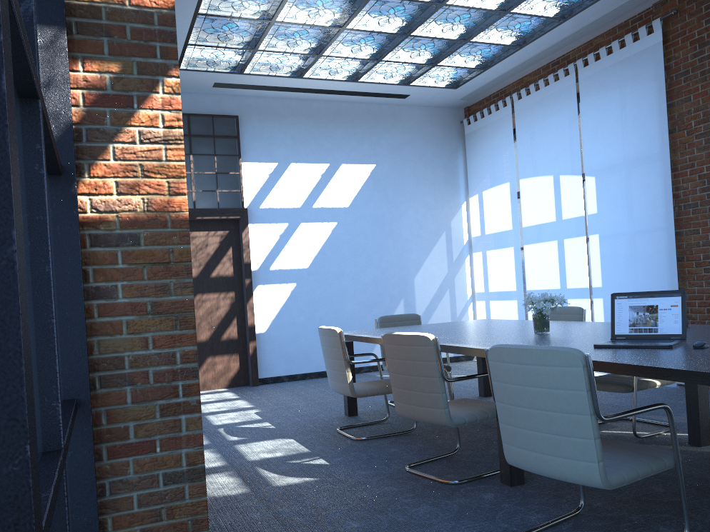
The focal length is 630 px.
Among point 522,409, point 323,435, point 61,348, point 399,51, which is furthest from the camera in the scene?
point 399,51

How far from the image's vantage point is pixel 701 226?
20.6ft

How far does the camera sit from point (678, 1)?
6.47 metres

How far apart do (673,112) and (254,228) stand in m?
5.26

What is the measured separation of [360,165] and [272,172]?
135 cm

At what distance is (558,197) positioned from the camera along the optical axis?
808 cm

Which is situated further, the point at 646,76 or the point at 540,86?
the point at 540,86

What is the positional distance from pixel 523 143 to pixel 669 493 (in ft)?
20.0

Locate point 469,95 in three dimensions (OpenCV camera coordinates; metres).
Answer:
(1.69, -2.52, 9.47)

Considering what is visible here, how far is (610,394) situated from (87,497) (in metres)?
5.42

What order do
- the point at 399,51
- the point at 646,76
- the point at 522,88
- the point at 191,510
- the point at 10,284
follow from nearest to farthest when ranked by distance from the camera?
the point at 10,284 < the point at 191,510 < the point at 646,76 < the point at 399,51 < the point at 522,88

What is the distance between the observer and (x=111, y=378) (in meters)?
2.35

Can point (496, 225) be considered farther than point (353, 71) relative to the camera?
Yes

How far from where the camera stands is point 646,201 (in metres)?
6.81

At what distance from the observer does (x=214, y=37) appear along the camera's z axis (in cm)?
689

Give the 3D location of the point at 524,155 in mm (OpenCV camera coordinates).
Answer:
(2302, -1502, 8685)

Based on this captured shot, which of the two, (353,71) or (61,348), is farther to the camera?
(353,71)

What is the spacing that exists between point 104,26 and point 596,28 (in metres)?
6.38

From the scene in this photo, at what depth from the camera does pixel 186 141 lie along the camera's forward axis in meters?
8.47

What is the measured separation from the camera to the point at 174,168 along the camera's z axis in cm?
249

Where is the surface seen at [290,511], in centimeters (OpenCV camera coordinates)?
(-36, 136, 345)

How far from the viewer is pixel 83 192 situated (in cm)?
236

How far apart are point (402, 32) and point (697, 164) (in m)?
3.36
